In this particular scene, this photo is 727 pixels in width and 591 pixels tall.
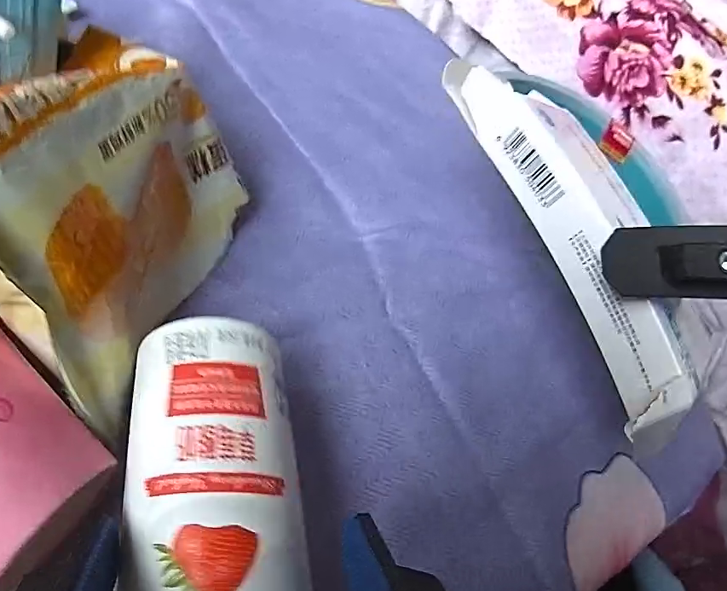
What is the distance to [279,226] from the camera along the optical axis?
20.8 centimetres

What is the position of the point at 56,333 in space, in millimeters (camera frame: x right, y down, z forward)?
(-74, 7, 111)

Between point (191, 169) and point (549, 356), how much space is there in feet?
0.516

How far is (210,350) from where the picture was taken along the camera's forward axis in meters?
0.127

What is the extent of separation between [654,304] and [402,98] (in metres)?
0.189

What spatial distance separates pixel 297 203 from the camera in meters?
0.217

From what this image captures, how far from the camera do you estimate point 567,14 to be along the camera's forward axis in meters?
0.516

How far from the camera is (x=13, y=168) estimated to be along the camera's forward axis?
0.316 ft

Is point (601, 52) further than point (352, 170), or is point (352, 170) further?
point (601, 52)

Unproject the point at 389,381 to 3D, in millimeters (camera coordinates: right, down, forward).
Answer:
(9, 30, 184)

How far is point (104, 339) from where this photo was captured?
12.6cm

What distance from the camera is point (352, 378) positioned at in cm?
18.1

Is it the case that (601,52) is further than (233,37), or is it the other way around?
(601,52)

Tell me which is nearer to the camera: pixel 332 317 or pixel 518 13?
pixel 332 317

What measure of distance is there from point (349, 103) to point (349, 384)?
15.8 centimetres

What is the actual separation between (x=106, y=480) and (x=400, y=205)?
0.168m

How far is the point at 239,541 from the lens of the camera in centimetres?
10.0
